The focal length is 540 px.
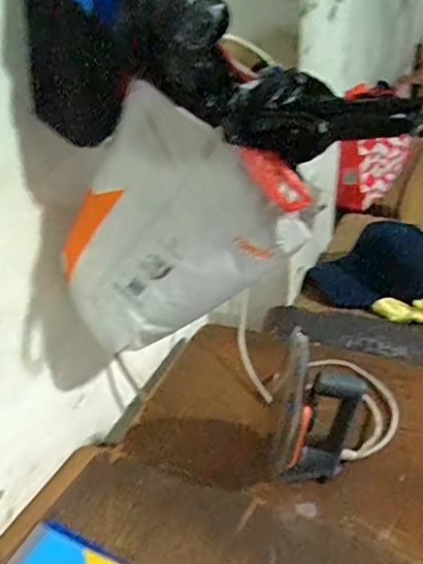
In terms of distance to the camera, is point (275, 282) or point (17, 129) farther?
point (275, 282)

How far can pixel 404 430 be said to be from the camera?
2.553 ft

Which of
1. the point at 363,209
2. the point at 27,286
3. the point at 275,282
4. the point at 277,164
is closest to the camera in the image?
the point at 277,164

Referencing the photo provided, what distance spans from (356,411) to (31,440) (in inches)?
17.85

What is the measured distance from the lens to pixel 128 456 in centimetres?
76.5

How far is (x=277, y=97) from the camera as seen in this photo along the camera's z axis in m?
0.511

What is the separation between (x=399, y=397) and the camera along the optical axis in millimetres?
820

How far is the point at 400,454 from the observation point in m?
0.751

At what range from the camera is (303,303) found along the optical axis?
1033 mm

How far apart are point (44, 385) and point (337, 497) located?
1.322ft

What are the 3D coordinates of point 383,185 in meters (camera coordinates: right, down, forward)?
(0.450, -0.251, 1.410)

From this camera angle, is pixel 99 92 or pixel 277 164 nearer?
pixel 277 164

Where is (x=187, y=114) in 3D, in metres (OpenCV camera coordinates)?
(-0.023, -0.159, 0.509)

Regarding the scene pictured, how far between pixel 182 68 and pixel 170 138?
2.72 inches

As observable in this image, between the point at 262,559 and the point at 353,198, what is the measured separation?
93.8 centimetres

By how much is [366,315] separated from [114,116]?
63.4 centimetres

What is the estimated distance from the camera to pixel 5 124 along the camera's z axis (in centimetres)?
54.8

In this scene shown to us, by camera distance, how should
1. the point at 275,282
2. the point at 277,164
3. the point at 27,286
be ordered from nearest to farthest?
the point at 277,164, the point at 27,286, the point at 275,282

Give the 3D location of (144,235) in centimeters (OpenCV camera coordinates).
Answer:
(-7.2, -5.0, 57.7)

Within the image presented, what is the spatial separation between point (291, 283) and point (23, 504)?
583mm

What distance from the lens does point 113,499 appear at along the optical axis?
2.354ft

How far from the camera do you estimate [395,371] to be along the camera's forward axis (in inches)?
34.44

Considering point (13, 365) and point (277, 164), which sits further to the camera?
point (13, 365)
